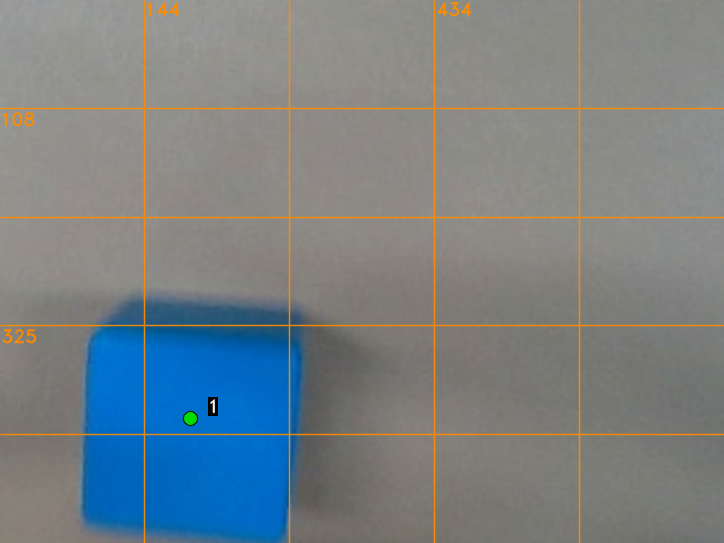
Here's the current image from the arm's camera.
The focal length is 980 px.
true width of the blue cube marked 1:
0.051 m
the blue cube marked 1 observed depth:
0.225 m
